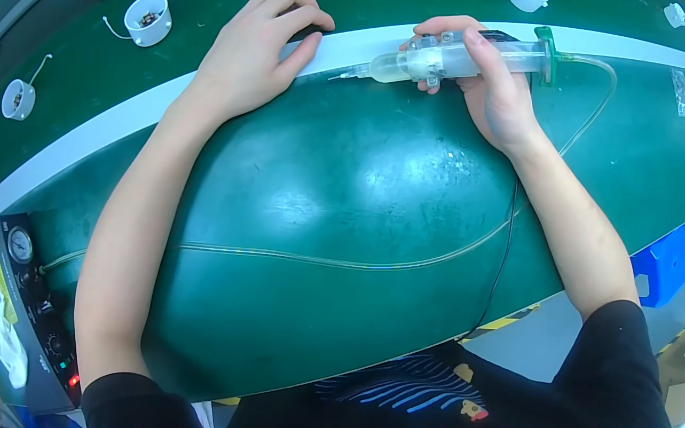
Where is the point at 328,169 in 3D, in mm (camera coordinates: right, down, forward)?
(-14, -41, 303)

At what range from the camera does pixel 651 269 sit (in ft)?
2.41

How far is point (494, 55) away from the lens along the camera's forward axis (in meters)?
0.20

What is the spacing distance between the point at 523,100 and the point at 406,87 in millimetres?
116

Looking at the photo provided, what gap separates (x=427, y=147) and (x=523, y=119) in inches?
3.89

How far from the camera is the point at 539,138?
0.25 meters

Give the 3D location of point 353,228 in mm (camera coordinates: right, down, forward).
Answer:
(10, 14, 309)

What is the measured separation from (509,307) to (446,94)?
245 millimetres

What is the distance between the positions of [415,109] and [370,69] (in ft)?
0.22

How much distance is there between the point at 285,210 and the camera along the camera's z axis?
303 mm

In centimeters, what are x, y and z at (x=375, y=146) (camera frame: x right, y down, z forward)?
(3.0, -6.4, 30.4)

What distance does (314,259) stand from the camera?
31.1cm

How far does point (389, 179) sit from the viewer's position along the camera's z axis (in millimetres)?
308

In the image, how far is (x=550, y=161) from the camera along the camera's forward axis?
0.845ft

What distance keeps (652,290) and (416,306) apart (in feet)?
3.57

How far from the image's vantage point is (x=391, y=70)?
0.25m

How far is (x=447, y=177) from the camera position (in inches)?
12.27
